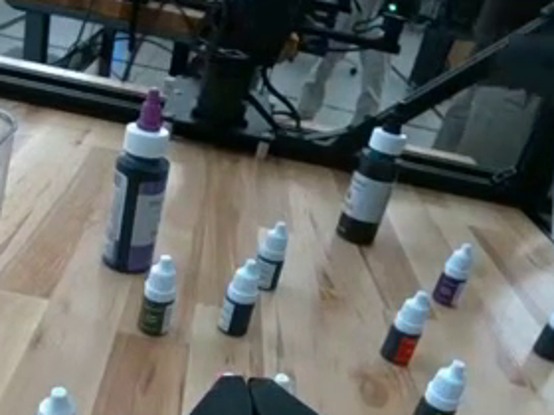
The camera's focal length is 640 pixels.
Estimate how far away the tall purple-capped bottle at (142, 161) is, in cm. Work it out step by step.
True span ≈ 11.9 cm
Opposite edges: (124, 272), (155, 89)
Apparent span = √((155 − 124)² + (272 − 89)²) = 186 px
Distance from the camera = focal length × true span ÷ apparent span = 640 × 11.9 ÷ 186 = 40.9 cm
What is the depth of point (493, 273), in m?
0.553
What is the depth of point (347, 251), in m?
0.535
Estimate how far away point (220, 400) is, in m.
0.093
